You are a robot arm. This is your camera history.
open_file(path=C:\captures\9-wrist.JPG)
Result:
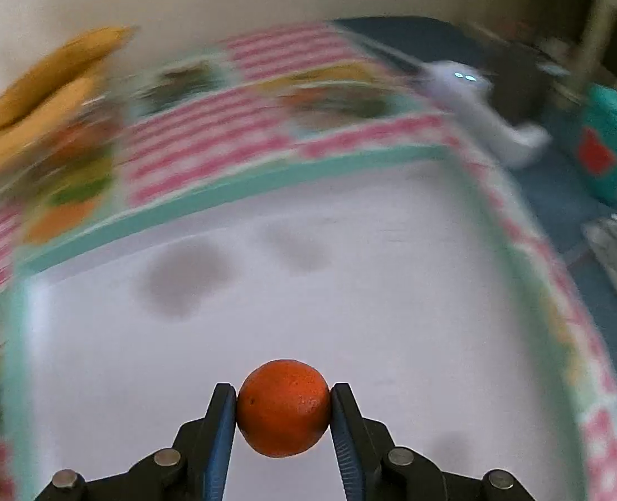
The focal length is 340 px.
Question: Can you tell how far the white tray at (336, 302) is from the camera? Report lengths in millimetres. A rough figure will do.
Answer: Roughly 180mm

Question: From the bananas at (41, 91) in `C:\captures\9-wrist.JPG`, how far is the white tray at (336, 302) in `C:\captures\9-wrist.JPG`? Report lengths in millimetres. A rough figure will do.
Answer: Roughly 318mm

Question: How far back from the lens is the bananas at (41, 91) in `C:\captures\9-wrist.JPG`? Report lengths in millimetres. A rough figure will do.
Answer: Roughly 220mm

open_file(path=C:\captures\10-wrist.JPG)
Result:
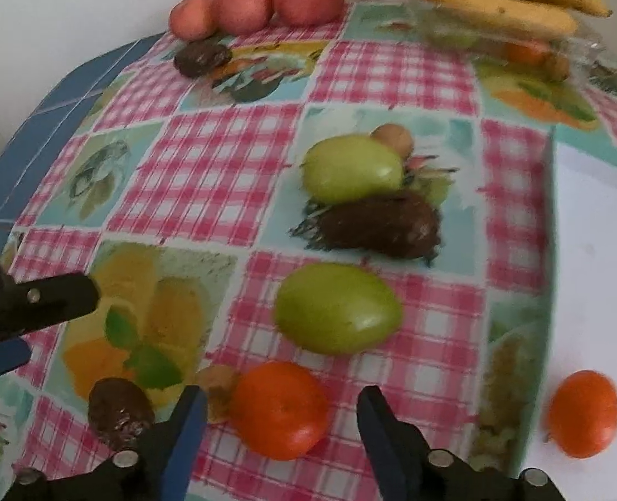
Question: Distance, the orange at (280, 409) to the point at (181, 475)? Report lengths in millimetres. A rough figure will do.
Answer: Roughly 49mm

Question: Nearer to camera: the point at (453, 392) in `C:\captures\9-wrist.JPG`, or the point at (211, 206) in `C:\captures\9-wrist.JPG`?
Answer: The point at (453, 392) in `C:\captures\9-wrist.JPG`

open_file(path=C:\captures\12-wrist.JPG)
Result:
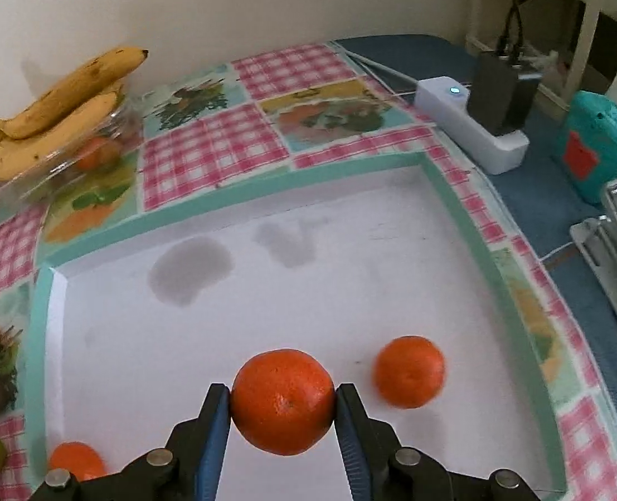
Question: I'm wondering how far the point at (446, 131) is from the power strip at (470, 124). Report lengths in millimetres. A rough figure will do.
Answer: Roughly 31mm

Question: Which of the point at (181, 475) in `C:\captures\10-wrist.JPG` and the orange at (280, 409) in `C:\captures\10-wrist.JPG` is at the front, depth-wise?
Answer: The point at (181, 475) in `C:\captures\10-wrist.JPG`

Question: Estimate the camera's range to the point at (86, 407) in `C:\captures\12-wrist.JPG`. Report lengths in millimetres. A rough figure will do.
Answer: Roughly 168mm

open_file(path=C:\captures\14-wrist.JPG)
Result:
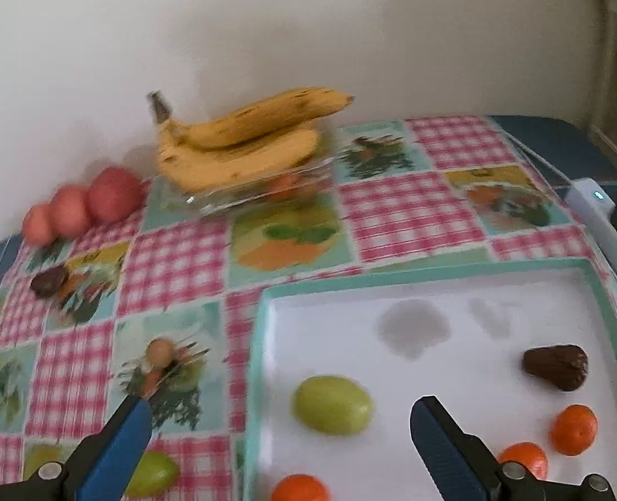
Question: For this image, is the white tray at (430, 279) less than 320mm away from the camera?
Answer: Yes

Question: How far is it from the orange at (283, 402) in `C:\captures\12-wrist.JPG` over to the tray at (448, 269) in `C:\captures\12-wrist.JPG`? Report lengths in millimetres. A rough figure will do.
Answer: Roughly 147mm

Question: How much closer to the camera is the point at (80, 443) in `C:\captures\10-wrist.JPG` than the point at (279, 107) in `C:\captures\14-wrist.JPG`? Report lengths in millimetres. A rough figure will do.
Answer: 191mm

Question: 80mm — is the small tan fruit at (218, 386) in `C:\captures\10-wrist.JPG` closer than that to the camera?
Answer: No

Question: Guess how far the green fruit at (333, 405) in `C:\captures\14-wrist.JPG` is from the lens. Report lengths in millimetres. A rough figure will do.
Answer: Roughly 188mm

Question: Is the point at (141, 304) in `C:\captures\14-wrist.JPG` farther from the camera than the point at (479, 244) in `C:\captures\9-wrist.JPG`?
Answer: Yes

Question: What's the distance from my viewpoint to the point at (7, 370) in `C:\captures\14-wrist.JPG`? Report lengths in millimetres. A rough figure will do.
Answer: Roughly 284mm

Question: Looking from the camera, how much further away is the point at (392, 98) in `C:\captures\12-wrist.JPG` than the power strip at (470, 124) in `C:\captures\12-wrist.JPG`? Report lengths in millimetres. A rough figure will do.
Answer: Roughly 65mm

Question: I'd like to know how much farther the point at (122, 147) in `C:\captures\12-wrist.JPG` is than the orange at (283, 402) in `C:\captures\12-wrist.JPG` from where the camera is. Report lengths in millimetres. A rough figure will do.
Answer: Roughly 199mm

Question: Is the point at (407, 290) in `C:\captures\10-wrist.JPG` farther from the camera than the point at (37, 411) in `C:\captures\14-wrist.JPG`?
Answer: No

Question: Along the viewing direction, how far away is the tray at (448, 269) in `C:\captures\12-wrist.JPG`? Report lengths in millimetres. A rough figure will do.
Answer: Roughly 205mm

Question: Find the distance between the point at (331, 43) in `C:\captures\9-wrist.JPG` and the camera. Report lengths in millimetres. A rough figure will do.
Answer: Roughly 337mm

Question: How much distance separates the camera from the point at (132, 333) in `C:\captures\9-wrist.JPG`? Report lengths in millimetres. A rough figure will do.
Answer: Roughly 173mm

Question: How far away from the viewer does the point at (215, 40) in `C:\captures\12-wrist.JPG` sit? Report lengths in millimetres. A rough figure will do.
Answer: Roughly 377mm

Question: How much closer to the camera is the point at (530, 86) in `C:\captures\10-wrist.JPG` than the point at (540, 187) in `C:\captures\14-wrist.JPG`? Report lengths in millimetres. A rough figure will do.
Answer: 119mm

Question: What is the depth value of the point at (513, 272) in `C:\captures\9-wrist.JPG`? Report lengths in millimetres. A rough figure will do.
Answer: Roughly 166mm

